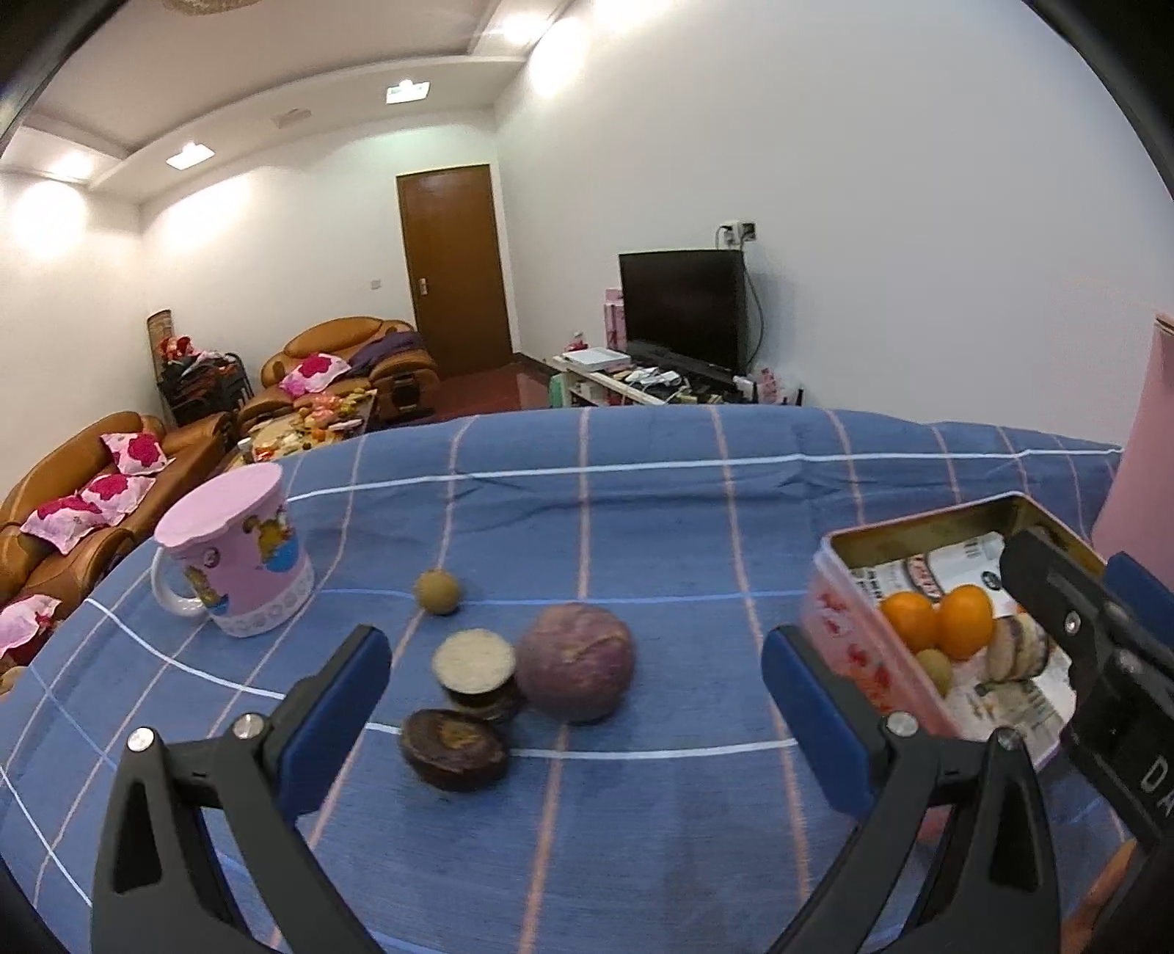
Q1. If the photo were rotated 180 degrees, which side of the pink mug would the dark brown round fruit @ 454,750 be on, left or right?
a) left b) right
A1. a

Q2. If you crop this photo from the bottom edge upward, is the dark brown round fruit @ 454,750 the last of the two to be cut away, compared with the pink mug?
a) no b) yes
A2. a

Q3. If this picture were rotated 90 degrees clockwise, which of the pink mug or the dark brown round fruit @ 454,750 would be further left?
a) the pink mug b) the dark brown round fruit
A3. b

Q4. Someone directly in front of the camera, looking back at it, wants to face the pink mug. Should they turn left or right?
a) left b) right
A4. b

